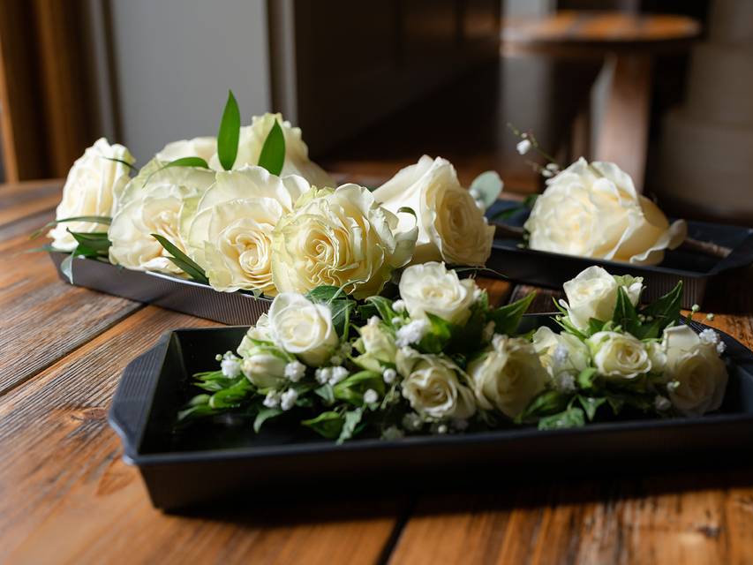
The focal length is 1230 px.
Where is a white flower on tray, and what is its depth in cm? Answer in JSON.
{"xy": [600, 218], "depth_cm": 86.8}
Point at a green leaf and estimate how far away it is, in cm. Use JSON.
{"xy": [229, 133], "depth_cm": 85.6}
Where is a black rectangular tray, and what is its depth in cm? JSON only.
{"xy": [405, 458], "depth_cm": 64.1}
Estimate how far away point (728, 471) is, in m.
0.669
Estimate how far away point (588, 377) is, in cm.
66.3
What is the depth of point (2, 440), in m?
0.698
